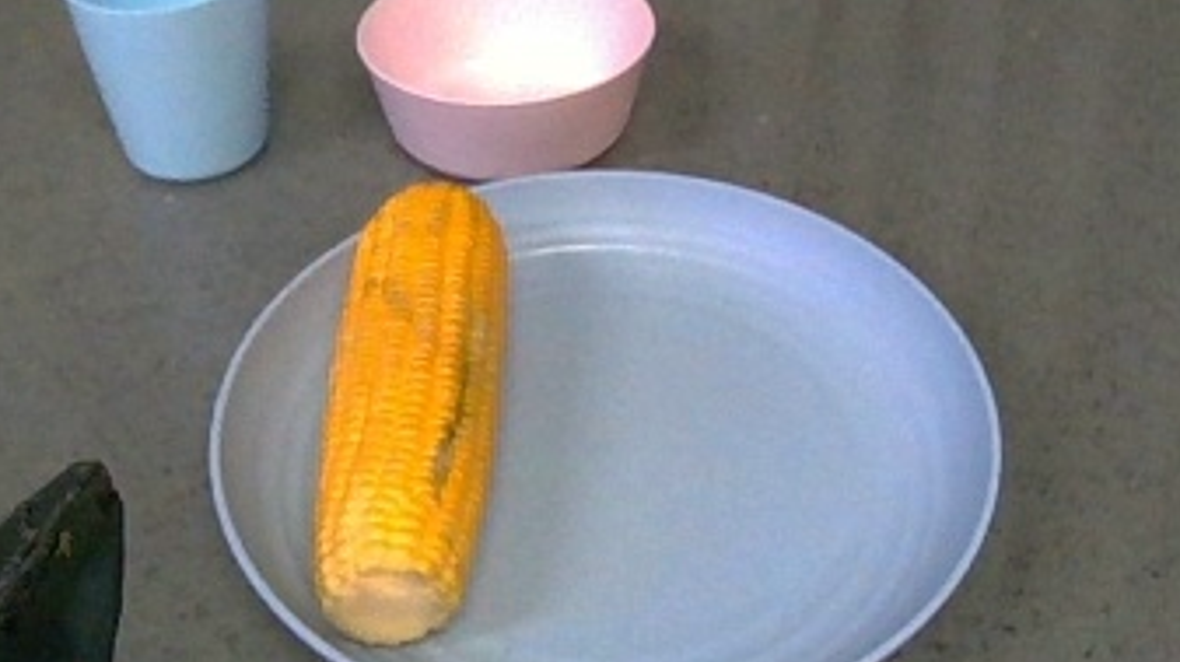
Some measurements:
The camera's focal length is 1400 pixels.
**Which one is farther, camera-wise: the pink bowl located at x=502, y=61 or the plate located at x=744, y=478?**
The pink bowl, by depth.

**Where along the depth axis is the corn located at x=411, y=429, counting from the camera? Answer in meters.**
0.367 meters.

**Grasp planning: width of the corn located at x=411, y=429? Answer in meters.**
0.046 meters or so.

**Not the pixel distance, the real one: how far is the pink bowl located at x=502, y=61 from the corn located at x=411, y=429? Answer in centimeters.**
The distance is about 26.3 centimeters.

